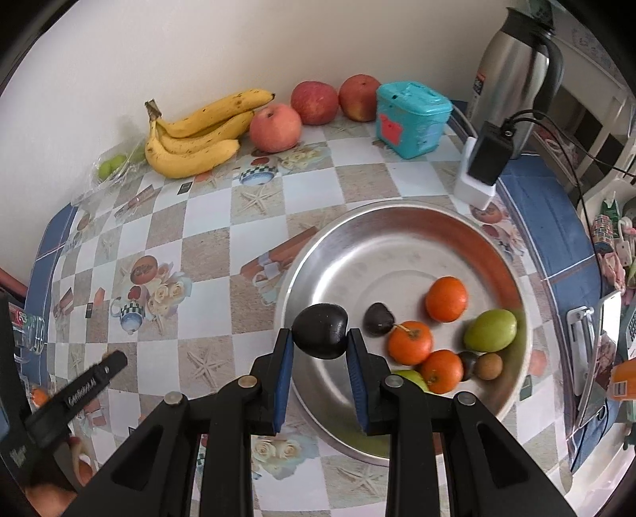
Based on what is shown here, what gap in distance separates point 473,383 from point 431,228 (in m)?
0.159

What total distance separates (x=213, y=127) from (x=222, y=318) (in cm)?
30.3

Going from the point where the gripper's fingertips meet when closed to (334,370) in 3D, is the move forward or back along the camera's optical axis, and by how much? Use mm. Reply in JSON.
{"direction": "forward", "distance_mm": 69}

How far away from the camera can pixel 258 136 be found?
280 mm

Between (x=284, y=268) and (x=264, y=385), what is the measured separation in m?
0.172

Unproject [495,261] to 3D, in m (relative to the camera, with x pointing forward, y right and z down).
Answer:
(0.195, 0.177, -0.012)

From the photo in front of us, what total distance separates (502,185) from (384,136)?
188 millimetres

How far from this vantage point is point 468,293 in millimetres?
211

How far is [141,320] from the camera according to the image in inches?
9.25

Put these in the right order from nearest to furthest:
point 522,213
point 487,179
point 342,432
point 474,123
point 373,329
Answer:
point 342,432
point 373,329
point 487,179
point 522,213
point 474,123

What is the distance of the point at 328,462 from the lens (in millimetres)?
166

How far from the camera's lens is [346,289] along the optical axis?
22.5 cm

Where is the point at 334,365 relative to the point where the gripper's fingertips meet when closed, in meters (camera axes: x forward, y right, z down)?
(0.071, 0.015, 0.043)

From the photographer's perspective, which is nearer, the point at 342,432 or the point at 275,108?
the point at 342,432

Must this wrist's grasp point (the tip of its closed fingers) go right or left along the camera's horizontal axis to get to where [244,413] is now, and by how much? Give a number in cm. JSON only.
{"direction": "left", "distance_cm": 2.3}

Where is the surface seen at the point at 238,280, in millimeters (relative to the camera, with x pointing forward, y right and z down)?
(241, -80, 8)

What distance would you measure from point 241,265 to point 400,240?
0.166 meters

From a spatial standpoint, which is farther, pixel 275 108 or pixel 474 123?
pixel 474 123

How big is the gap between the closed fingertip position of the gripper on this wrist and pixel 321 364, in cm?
8.2

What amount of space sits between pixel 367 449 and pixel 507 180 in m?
0.388

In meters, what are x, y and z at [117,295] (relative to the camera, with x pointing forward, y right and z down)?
(0.251, -0.272, 0.030)

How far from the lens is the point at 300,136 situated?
0.325 meters

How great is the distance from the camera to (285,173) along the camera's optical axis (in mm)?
291

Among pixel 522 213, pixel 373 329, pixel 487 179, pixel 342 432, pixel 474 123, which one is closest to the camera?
pixel 342 432

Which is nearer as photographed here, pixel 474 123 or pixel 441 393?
pixel 441 393

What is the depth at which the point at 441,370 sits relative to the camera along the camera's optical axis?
160 millimetres

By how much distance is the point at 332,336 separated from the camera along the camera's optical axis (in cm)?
11.2
